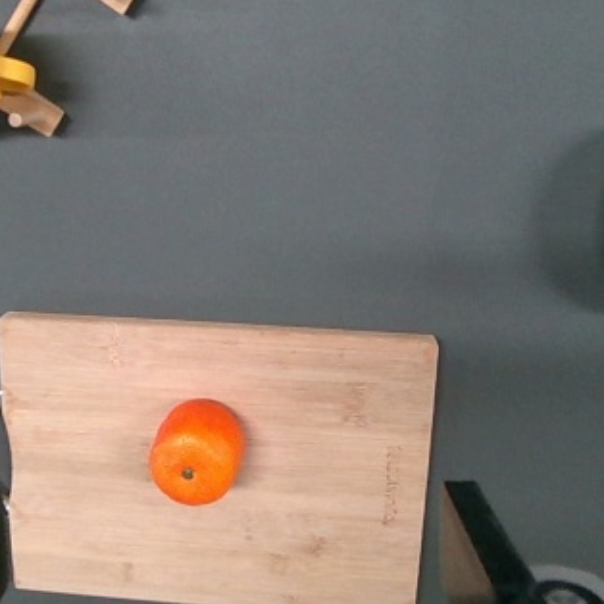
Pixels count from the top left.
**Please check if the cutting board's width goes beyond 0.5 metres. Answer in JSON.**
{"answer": false}

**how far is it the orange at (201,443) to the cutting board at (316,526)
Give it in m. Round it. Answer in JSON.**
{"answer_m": 0.13}

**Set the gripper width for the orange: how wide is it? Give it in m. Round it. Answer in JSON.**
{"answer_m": 0.06}

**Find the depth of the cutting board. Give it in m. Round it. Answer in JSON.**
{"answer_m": 0.58}

